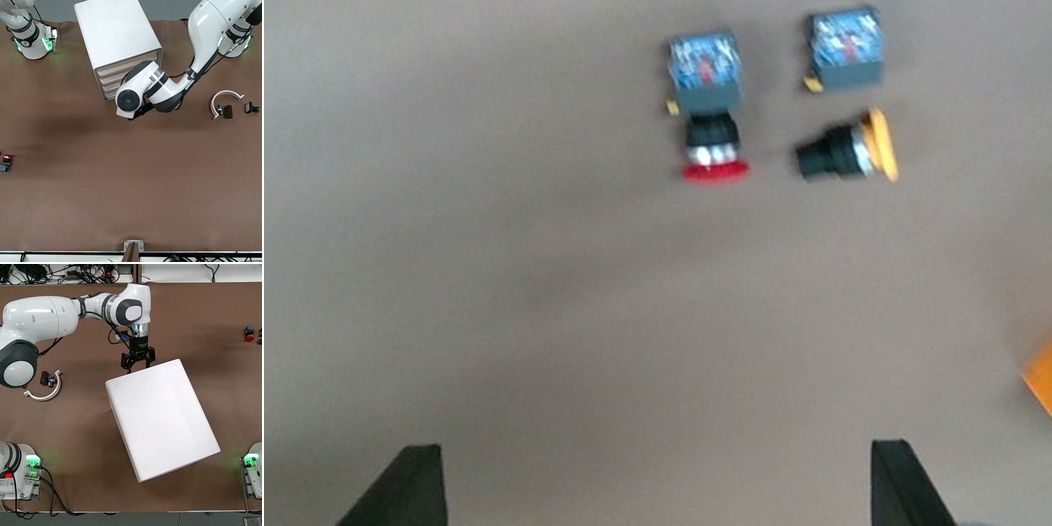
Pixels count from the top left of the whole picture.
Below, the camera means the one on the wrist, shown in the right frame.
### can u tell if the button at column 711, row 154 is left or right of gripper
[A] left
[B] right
[B] right

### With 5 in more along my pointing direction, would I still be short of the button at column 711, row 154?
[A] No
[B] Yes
[B] Yes

